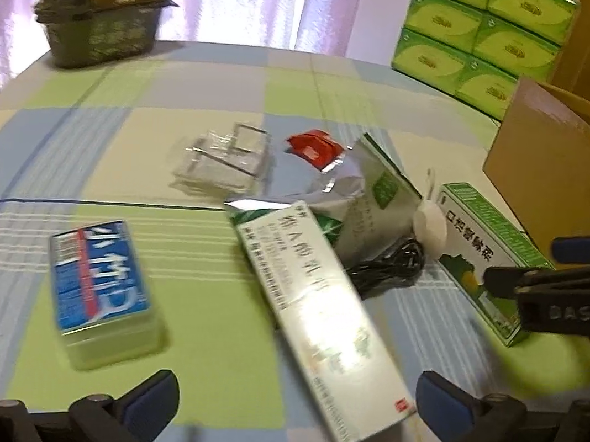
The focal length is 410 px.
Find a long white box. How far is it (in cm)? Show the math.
Position in the image: (314, 315)
Edges: (286, 340), (363, 304)
Size in the image = sqrt((363 - 286)^2 + (340 - 304)^2) = 85 px
Physical size: about 4.0 cm
Distance from the camera = focal length * physical size / size in the image = 410 * 4.0 / 85 = 19.3 cm
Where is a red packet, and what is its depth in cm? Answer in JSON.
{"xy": [314, 144], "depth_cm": 36.3}
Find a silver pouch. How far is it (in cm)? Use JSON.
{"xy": [363, 200], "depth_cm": 25.8}
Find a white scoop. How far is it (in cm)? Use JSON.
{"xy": [430, 222], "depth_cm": 28.4}
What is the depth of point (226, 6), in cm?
122.4
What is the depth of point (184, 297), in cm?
23.7
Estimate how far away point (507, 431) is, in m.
0.077
